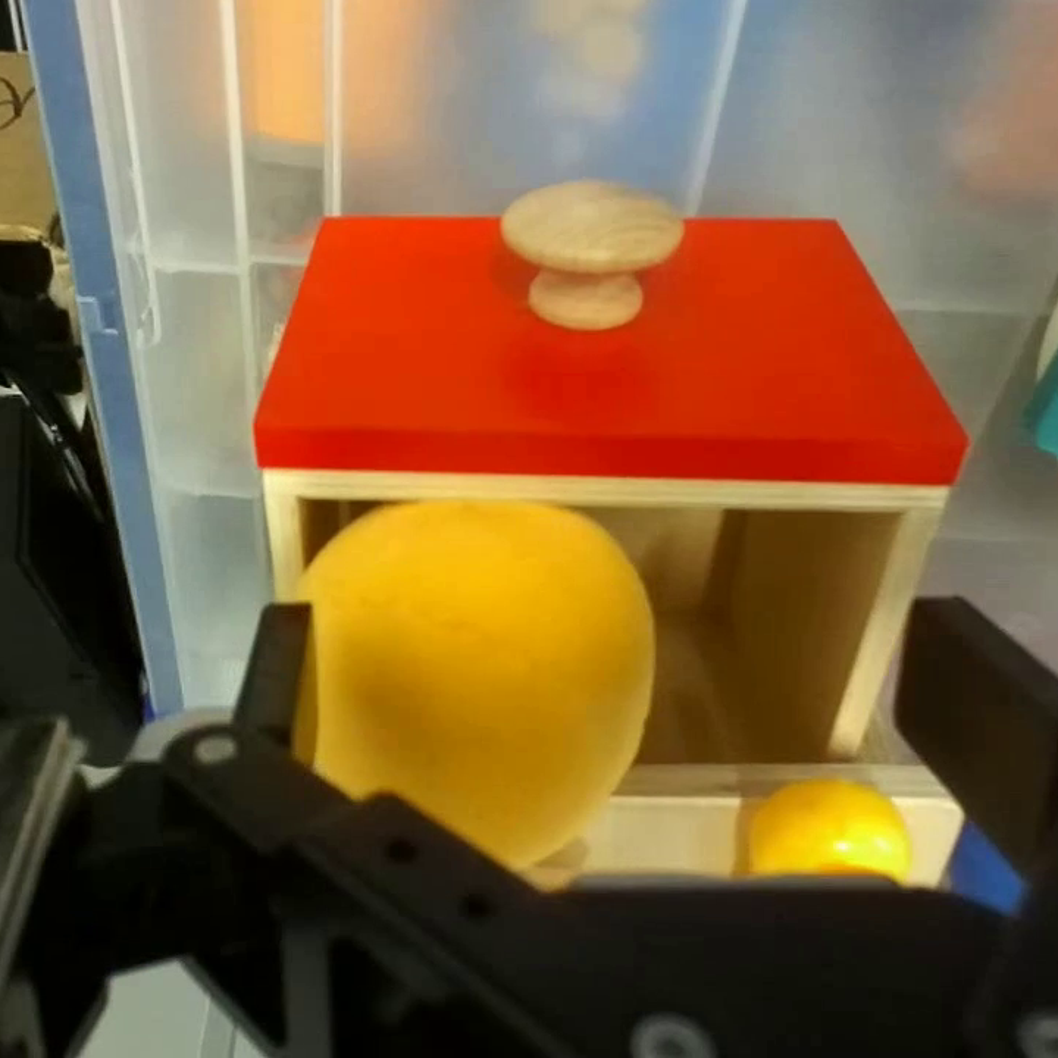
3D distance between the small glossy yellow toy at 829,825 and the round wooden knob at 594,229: 113 mm
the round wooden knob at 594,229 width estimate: 26 mm
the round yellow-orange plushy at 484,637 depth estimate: 174 mm
